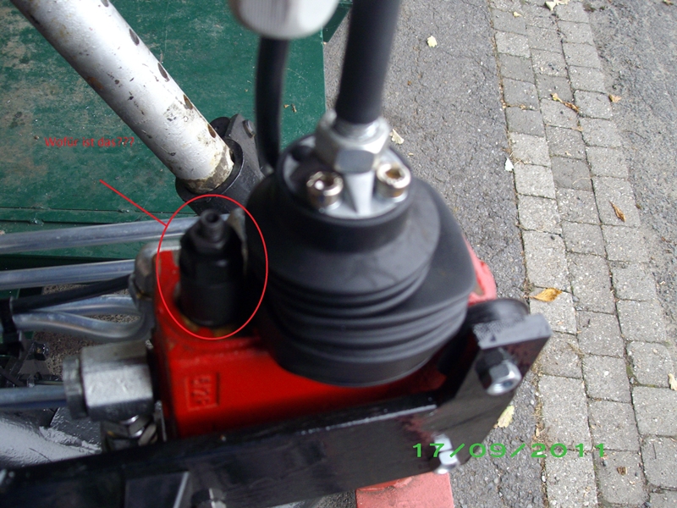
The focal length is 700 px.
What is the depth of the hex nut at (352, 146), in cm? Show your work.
Endpoints: (315, 141), (387, 141)
True size ≈ 2.5 cm
Size in the image = 387 - 315 = 72 px
Depth = focal length × true size / size in the image = 700 × 2.5 / 72 = 24.3 cm
